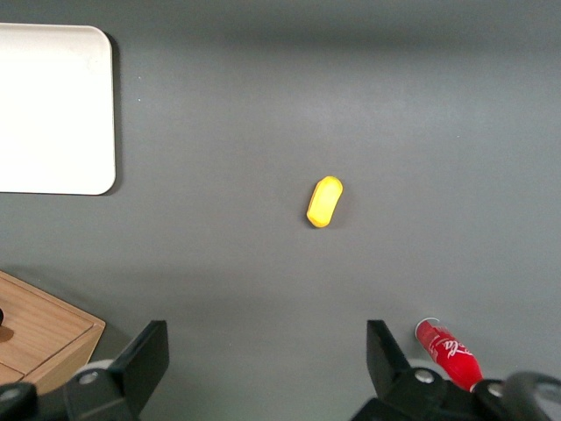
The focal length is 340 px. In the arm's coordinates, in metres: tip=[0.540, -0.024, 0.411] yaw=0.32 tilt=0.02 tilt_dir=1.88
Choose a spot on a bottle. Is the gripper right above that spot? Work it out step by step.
Bottle: at (449, 353)
Going straight down, the gripper lands at: (280, 215)
Error right in the image ~ 0.245 m
Error up in the image ~ -0.195 m
Image right, in the arm's axes = (cos(yaw), sin(yaw)) = (cos(0.32), sin(0.32)) = (0.949, 0.315)
Image up, in the arm's axes = (-sin(yaw), cos(yaw)) = (-0.315, 0.949)
Move = error right * image right + error up * image up = 0.245 * (0.949, 0.315) + (-0.195) * (-0.315, 0.949) = (0.294, -0.108) m
Target = tip + move = (0.540, -0.024) + (0.294, -0.108) = (0.834, -0.132) m
Length of the move = sqrt(0.294**2 + (-0.108)**2) = 0.313 m
Lined up (within 0.02 m)? 0.313 >= 0.02, so no
